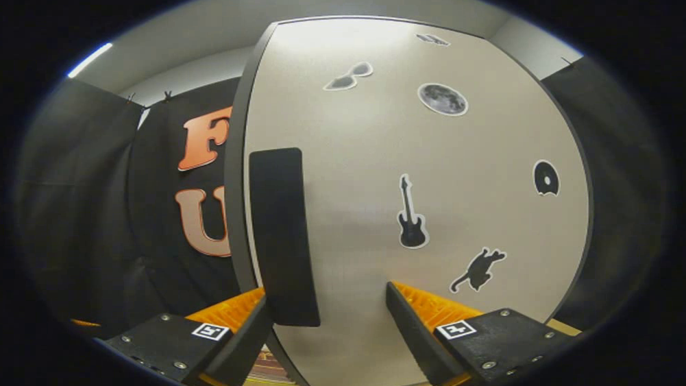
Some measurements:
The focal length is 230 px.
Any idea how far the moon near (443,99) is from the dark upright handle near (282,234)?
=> That's roughly 17.3 cm.
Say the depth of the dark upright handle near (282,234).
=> It's 11.1 cm away.
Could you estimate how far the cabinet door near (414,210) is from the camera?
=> It's roughly 14.7 cm from the lens.
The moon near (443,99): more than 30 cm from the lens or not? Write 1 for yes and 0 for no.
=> 0
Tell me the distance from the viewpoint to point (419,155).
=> Roughly 15.2 cm from the viewpoint.
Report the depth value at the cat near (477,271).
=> It's about 14.2 cm away.
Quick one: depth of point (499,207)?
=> Maybe 14.7 cm.
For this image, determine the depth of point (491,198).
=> I'd say 14.8 cm.
